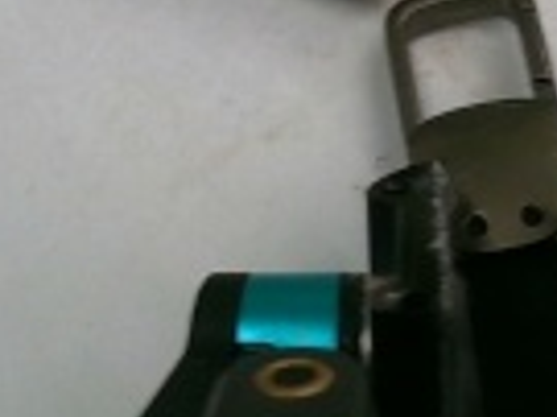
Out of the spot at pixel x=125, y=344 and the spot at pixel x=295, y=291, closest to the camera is the spot at pixel x=295, y=291.
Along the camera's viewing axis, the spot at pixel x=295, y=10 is 13 centimetres out.
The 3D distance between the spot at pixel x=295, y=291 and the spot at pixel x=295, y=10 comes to 6 centimetres.
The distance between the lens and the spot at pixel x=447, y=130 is 10 centimetres.
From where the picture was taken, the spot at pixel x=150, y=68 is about 13 centimetres away.
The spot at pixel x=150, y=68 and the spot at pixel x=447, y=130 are 5 centimetres apart.
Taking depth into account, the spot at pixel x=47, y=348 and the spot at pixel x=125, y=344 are 1 centimetre apart.
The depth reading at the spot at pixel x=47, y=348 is 11 centimetres.
